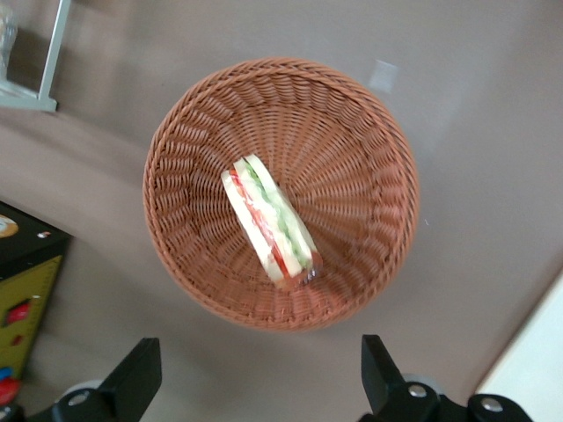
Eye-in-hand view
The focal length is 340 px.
**The sandwich is the target. Which way does the basket at x=369, y=158 have to move in the image to reach it, right or left?**
left

**Would moving the gripper ahead by 50 cm leave its fingertips short of the basket at x=369, y=158? Return a boolean.**
false

